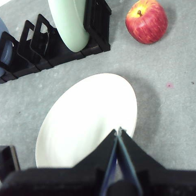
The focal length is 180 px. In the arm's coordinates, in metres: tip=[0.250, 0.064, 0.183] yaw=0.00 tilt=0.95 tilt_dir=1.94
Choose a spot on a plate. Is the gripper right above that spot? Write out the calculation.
Plate: pixel (88, 118)
Going straight down, the gripper lands at: (171, 165)
Offset right in the picture ~ -0.149 m
Offset up in the picture ~ 0.095 m
Picture right, in the arm's axes = (cos(yaw), sin(yaw)) = (cos(0.00), sin(0.00)) = (1.000, 0.000)
Picture up, in the arm's axes = (-sin(yaw), cos(yaw)) = (0.000, 1.000)
Move = offset right * picture right + offset up * picture up = -0.149 * (1.000, 0.000) + 0.095 * (0.000, 1.000) = (-0.149, 0.095) m
New position = tip + move = (0.250, 0.064) + (-0.149, 0.095) = (0.101, 0.159) m
Distance to move = sqrt((-0.149)**2 + 0.095**2) = 0.177 m
Lined up (within 0.02 m)? 0.177 >= 0.02, so no
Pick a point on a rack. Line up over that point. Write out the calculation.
Rack: pixel (48, 49)
Going straight down, the gripper lands at: (171, 165)
Offset right in the picture ~ -0.273 m
Offset up in the picture ~ 0.294 m
Picture right, in the arm's axes = (cos(yaw), sin(yaw)) = (cos(0.00), sin(0.00)) = (1.000, 0.000)
Picture up, in the arm's axes = (-sin(yaw), cos(yaw)) = (0.000, 1.000)
Move = offset right * picture right + offset up * picture up = -0.273 * (1.000, 0.000) + 0.294 * (0.000, 1.000) = (-0.273, 0.294) m
New position = tip + move = (0.250, 0.064) + (-0.273, 0.294) = (-0.023, 0.358) m
Distance to move = sqrt((-0.273)**2 + 0.294**2) = 0.401 m
Lined up before the move (within 0.02 m)? 0.401 >= 0.02, so no
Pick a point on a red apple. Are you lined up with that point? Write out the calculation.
Red apple: pixel (146, 21)
Going straight down, the gripper lands at: (171, 165)
Offset right in the picture ~ 0.001 m
Offset up in the picture ~ 0.221 m
Picture right, in the arm's axes = (cos(yaw), sin(yaw)) = (cos(0.00), sin(0.00)) = (1.000, 0.000)
Picture up, in the arm's axes = (-sin(yaw), cos(yaw)) = (0.000, 1.000)
Move = offset right * picture right + offset up * picture up = 0.001 * (1.000, 0.000) + 0.221 * (0.000, 1.000) = (0.001, 0.221) m
New position = tip + move = (0.250, 0.064) + (0.001, 0.221) = (0.251, 0.285) m
Distance to move = sqrt(0.001**2 + 0.221**2) = 0.221 m
Lined up (within 0.02 m)? 0.221 >= 0.02, so no
